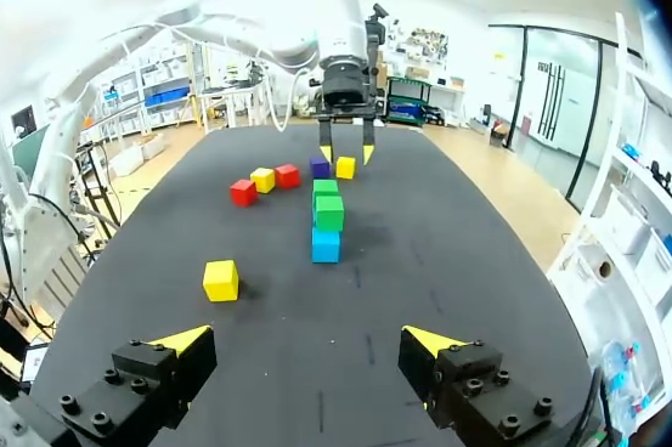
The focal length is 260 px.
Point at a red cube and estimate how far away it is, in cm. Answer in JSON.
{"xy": [242, 191], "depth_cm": 37.3}
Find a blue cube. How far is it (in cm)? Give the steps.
Location: (326, 242)
Edge pixels: (326, 232), (326, 262)
Apparent size = 262 - 232 = 30 px
True size ≈ 3.5 cm
Distance from the camera = focal length × true size / apparent size = 260 × 3.5 / 30 = 30.3 cm
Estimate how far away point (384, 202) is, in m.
0.40
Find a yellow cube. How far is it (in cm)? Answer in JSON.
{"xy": [220, 276], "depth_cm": 24.0}
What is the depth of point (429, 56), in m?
3.31
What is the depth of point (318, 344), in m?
0.22
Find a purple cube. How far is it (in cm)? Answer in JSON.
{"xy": [321, 167], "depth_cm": 44.7}
